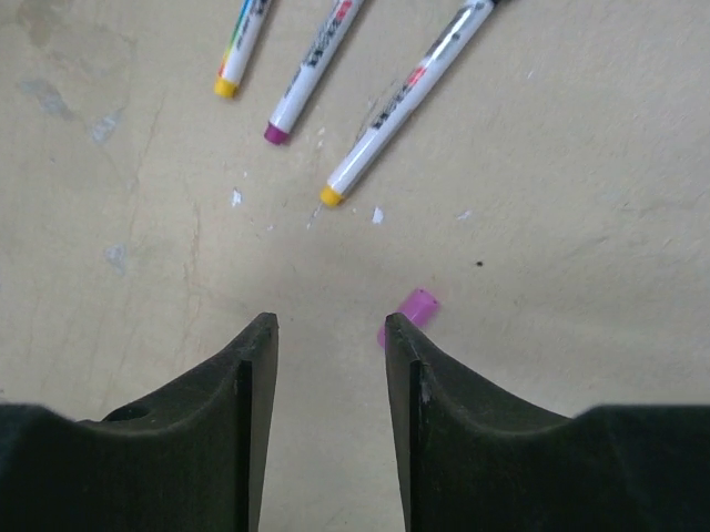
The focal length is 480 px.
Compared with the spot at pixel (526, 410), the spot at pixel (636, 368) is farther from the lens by 115 millimetres.
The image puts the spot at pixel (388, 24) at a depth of 199 millimetres.
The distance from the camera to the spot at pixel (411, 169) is 206 millimetres.
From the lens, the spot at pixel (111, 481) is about 45 millimetres away.
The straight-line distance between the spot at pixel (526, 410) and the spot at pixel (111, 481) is 63 millimetres.
